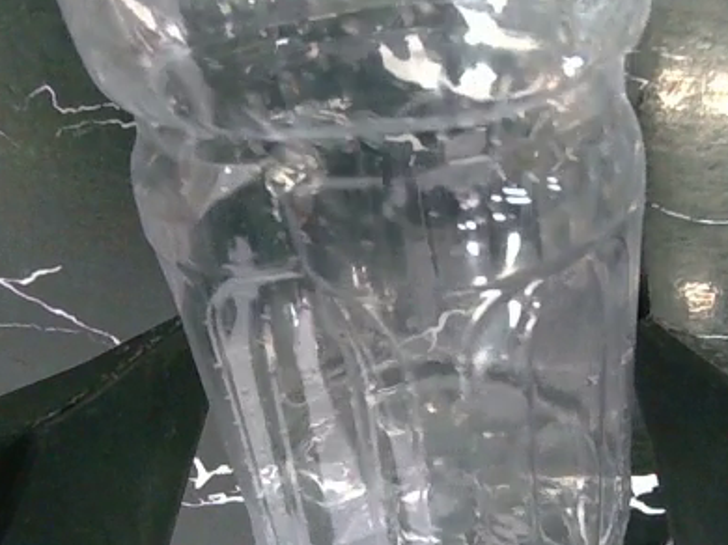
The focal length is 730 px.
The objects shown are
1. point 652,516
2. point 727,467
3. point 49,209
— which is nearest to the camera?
point 727,467

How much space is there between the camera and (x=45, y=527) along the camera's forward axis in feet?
0.308

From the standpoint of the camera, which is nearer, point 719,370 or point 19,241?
point 719,370

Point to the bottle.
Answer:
(409, 155)

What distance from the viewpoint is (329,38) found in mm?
91

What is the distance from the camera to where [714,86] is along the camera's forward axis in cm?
11.9

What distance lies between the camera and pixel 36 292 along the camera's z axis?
0.154 m

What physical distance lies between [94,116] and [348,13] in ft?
0.202

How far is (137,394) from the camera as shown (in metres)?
0.115

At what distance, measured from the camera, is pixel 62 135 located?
0.442ft

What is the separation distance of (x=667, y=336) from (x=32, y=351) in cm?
13.0

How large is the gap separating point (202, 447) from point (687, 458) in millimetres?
108

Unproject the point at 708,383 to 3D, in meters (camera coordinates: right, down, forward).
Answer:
(0.054, 0.018, 0.110)

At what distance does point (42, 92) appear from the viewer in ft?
0.427

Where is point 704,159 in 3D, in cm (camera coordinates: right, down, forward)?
(6.2, -2.0, 12.7)

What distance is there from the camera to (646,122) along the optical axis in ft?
0.405

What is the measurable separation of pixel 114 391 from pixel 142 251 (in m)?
0.045
